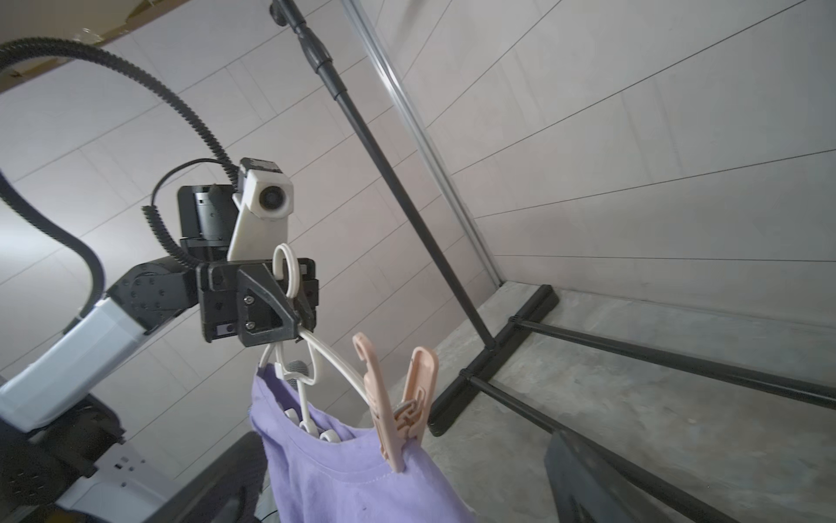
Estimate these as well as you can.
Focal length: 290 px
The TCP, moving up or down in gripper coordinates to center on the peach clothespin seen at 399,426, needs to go 0.04 metres down.
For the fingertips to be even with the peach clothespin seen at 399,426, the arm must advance 0.03 metres.
